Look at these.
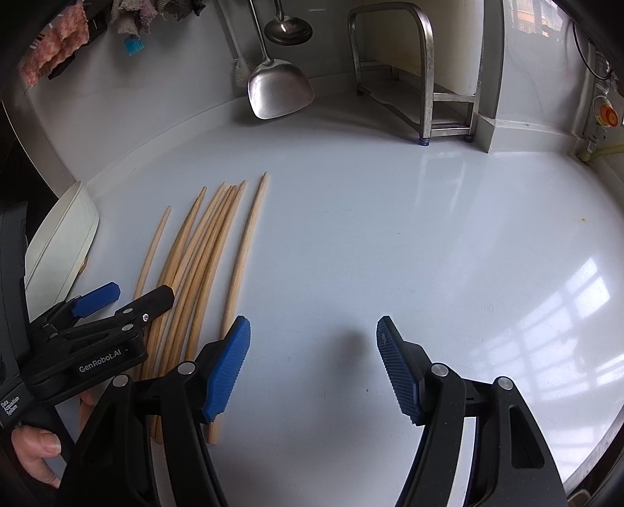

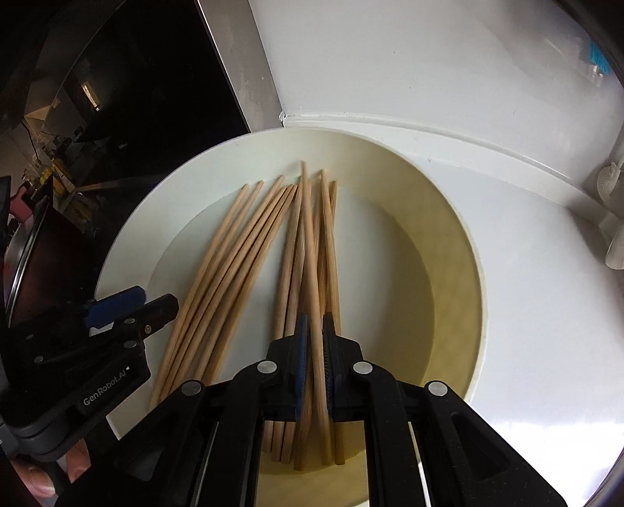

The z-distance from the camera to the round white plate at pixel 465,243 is 114 millimetres.
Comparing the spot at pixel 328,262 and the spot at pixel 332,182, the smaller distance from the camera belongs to the spot at pixel 328,262.
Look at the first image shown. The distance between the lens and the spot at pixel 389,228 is 168 millimetres.
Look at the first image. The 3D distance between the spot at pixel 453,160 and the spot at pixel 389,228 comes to 126 millimetres.
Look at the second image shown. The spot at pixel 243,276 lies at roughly 184 millimetres from the camera.
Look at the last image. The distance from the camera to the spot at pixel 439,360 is 123 millimetres.
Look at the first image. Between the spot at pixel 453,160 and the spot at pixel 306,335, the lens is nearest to the spot at pixel 306,335.
